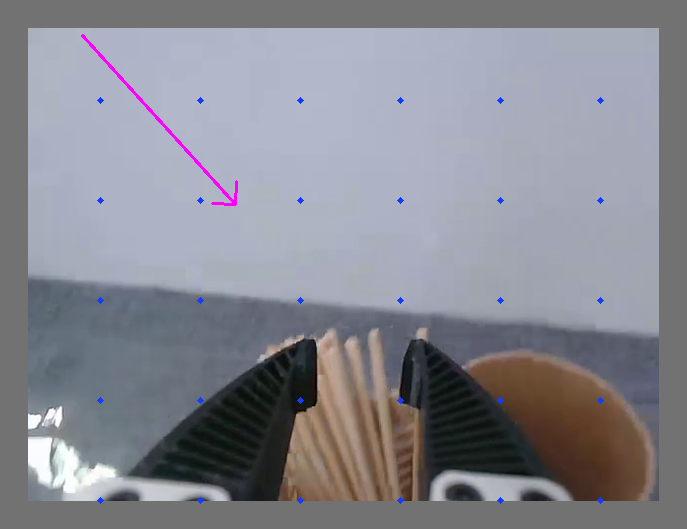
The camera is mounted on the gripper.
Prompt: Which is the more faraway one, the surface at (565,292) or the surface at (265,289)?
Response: The surface at (265,289) is the more distant one.

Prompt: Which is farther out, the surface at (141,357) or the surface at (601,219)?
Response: The surface at (141,357) sits farther back.

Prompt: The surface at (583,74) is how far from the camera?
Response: Approximately 12 inches.

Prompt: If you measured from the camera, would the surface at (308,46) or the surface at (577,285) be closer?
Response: The surface at (308,46) is the nearer one.

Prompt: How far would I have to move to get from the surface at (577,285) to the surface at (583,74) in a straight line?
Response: roughly 7 inches

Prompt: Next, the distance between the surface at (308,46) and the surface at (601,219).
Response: About 10 inches.

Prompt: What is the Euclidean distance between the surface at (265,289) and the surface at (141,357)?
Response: Roughly 5 inches.

